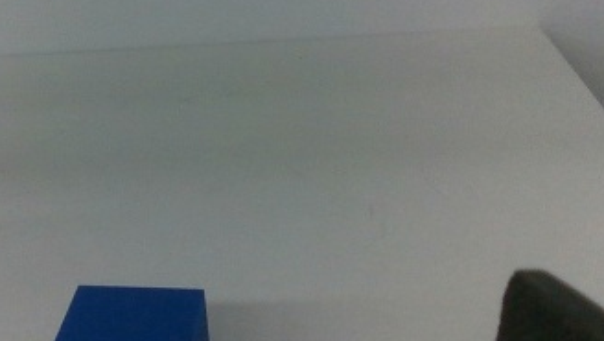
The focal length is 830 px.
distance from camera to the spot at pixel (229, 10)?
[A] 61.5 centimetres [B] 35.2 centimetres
A
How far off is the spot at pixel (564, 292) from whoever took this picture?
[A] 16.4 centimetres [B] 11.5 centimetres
B
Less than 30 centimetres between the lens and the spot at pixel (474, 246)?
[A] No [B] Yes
A
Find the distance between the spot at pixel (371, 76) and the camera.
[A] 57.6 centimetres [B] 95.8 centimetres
A
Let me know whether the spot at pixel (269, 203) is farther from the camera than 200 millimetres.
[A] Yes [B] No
A
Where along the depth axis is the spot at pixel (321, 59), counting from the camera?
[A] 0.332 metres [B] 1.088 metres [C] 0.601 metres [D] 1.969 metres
C
